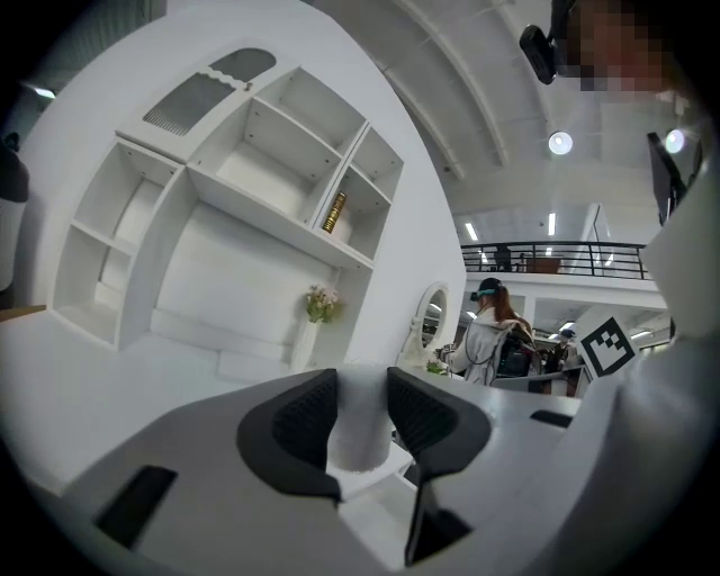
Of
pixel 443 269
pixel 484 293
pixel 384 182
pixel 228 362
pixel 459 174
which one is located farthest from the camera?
pixel 459 174

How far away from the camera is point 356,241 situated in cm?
80.5

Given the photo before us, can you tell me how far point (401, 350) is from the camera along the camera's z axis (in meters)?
1.255

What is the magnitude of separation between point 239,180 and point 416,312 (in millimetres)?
1395

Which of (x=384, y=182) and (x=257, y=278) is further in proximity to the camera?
(x=384, y=182)

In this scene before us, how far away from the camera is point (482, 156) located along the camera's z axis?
3249 mm

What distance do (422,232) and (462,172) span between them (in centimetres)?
467.7

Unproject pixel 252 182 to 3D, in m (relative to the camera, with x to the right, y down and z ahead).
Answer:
(-0.432, -0.425, 0.546)

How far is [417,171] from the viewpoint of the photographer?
123.3 centimetres

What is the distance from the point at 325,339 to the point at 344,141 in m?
0.953

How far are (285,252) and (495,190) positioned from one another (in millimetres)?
5442

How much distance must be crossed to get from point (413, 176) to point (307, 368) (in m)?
1.511

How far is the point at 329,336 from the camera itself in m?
0.722

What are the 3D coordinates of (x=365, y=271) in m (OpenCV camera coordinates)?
(0.018, -0.071, 0.697)

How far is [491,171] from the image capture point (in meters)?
3.416

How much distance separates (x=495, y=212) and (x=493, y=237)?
91.0 cm

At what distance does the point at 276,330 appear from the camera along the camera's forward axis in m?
0.667

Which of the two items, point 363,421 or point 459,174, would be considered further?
point 459,174

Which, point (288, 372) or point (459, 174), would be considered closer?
point (288, 372)

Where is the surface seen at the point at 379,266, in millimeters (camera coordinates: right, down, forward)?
(114, -138, 1013)

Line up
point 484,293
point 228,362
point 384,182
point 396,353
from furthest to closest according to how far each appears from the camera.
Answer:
point 396,353 > point 484,293 > point 384,182 > point 228,362

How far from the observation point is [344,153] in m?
0.547

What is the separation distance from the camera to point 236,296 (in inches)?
22.14
